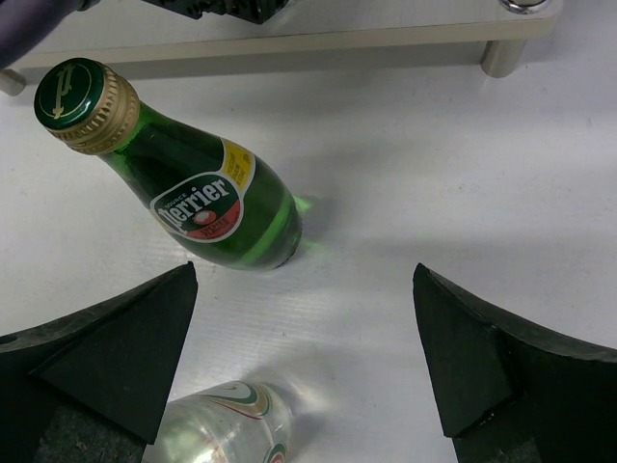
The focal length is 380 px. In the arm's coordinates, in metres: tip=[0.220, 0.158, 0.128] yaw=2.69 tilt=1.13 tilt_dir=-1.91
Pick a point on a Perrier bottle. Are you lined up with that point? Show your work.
Perrier bottle: at (215, 197)
Going straight down, the gripper lands at: (352, 297)
Error right in the picture: about -0.042 m
Error up in the picture: about 0.036 m
Picture right, in the arm's axes = (cos(yaw), sin(yaw)) = (cos(2.69), sin(2.69)) = (-0.900, 0.436)
Picture up, in the arm's axes = (-sin(yaw), cos(yaw)) = (-0.436, -0.900)
Move = error right * picture right + error up * picture up = -0.042 * (-0.900, 0.436) + 0.036 * (-0.436, -0.900) = (0.022, -0.051) m
Goal = tip + move = (0.220, 0.158) + (0.022, -0.051) = (0.242, 0.107) m
Length of the move = sqrt(0.022^2 + (-0.051)^2) = 0.056 m
Lined up (within 0.02 m)? 0.056 >= 0.02, so no
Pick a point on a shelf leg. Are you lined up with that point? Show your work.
Shelf leg: at (502, 53)
Going straight down, the gripper lands at: (352, 297)
Error right in the picture: about 0.113 m
Error up in the picture: about 0.164 m
Picture right, in the arm's axes = (cos(yaw), sin(yaw)) = (cos(2.69), sin(2.69)) = (-0.900, 0.436)
Picture up, in the arm's axes = (-sin(yaw), cos(yaw)) = (-0.436, -0.900)
Move = error right * picture right + error up * picture up = 0.113 * (-0.900, 0.436) + 0.164 * (-0.436, -0.900) = (-0.173, -0.098) m
Goal = tip + move = (0.220, 0.158) + (-0.173, -0.098) = (0.047, 0.060) m
Length of the move = sqrt((-0.173)^2 + (-0.098)^2) = 0.199 m
Lined up (within 0.02 m)? 0.199 >= 0.02, so no
